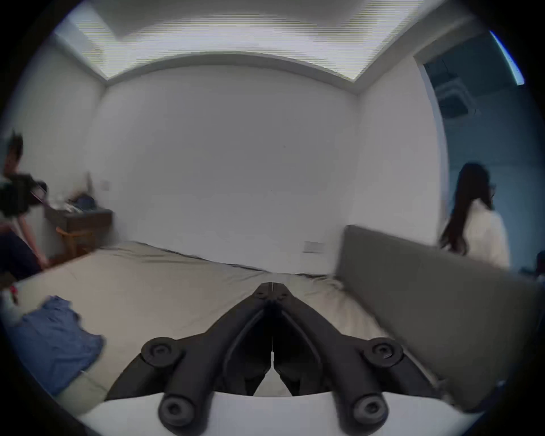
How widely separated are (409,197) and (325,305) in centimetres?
80.4

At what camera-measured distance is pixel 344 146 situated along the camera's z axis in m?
1.26

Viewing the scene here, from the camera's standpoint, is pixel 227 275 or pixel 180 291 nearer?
pixel 180 291

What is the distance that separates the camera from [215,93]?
1.10m

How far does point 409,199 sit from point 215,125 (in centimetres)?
147.8

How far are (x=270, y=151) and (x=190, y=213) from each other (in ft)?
2.66

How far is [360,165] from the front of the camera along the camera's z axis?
4.072 ft

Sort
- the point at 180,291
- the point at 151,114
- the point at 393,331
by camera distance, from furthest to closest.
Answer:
the point at 151,114 > the point at 180,291 > the point at 393,331

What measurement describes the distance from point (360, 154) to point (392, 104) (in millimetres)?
556

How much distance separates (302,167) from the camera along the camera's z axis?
49.11 inches

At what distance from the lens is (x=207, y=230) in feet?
4.04

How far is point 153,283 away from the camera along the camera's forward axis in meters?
0.72

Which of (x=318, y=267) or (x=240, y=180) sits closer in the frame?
(x=240, y=180)

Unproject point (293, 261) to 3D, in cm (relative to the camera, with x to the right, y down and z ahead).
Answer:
(18.0, 36.2, 132.2)

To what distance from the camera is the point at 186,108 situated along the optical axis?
1089 mm

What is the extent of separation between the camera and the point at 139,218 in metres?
1.16

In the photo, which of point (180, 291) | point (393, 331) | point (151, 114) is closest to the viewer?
point (393, 331)

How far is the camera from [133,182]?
43.93 inches

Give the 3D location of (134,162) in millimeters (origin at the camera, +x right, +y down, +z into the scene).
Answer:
(-1293, -524, 1094)

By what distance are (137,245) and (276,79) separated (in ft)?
6.50

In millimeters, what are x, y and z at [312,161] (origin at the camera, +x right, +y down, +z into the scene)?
(327, -465, 1249)

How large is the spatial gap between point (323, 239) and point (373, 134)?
1.00 metres
